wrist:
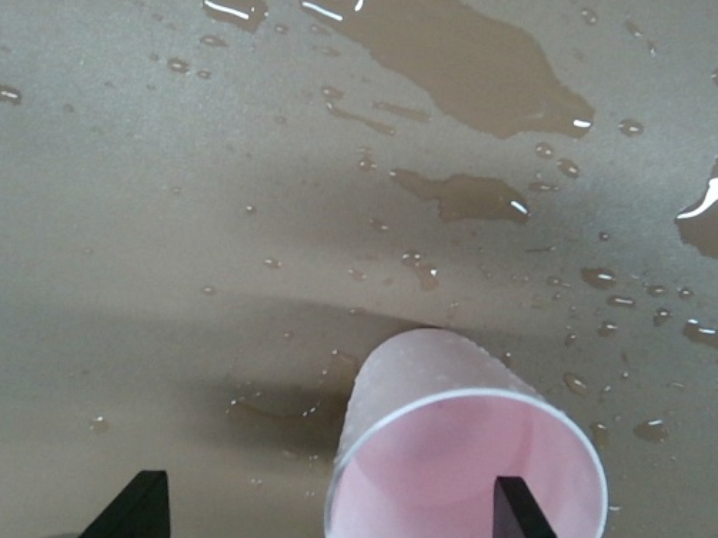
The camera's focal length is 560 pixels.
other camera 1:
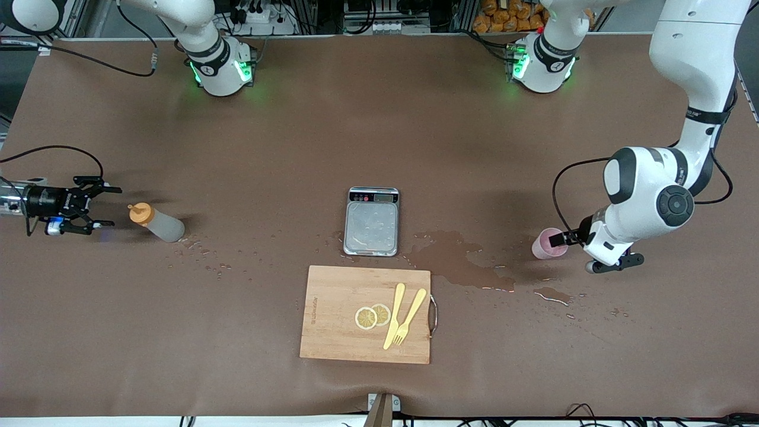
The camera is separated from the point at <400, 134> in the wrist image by 0.205 meters.
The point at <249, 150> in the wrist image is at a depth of 0.204 meters.
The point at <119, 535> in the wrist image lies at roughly 0.118 meters from the camera.
